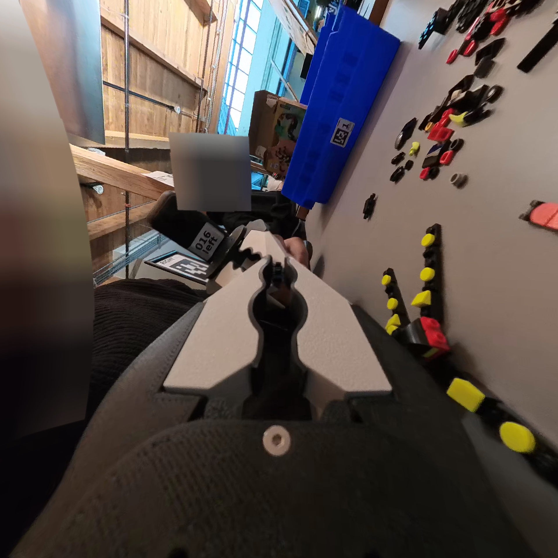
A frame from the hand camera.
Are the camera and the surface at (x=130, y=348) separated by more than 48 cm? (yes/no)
No.
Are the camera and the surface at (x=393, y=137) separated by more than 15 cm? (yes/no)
Yes.
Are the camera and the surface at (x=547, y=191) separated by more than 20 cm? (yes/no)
No.
